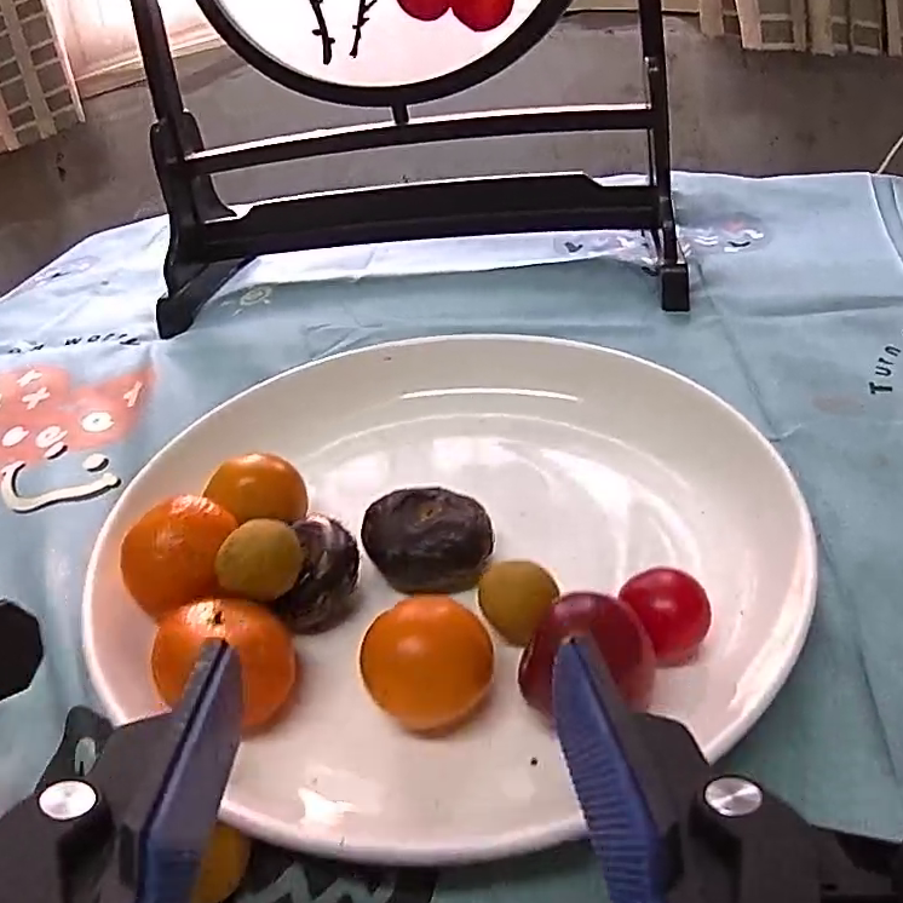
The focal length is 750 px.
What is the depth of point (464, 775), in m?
0.202
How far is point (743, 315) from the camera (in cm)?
39.5
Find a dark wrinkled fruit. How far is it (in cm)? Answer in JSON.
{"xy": [430, 536], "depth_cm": 25.4}
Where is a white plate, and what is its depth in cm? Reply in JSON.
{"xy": [605, 466], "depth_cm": 30.4}
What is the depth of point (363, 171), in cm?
110.7
